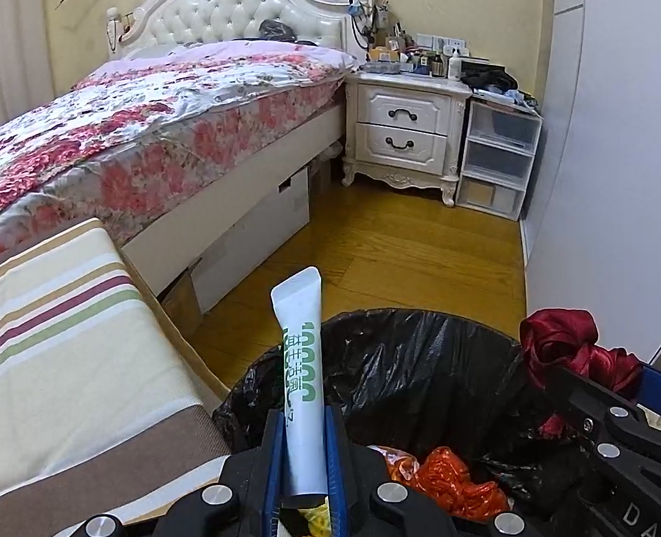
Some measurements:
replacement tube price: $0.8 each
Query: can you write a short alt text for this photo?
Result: a gripper holds a tube over a lined trash bin in a bedroom with a bed and a nightstand.
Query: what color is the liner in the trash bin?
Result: the liner is black.
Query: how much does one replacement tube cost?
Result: $0.8
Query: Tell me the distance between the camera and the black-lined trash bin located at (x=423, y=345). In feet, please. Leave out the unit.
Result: 1.0
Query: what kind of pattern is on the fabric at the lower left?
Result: it has stripes in several colors on a cream background.
